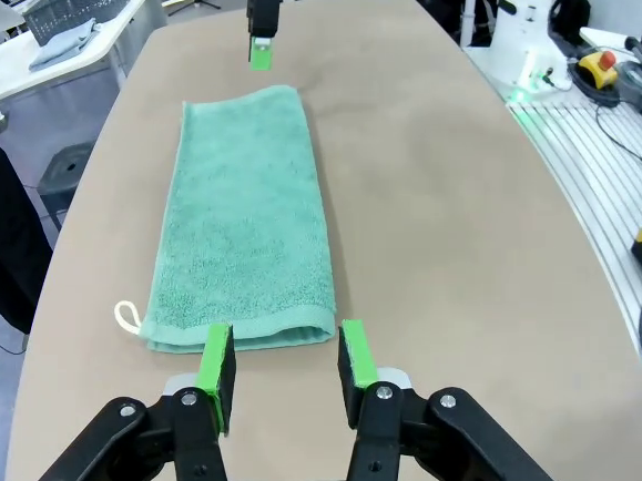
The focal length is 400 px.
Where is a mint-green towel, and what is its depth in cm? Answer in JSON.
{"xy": [242, 261], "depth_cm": 38.2}
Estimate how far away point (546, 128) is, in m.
0.651
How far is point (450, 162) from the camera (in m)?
0.429
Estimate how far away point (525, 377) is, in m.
0.274
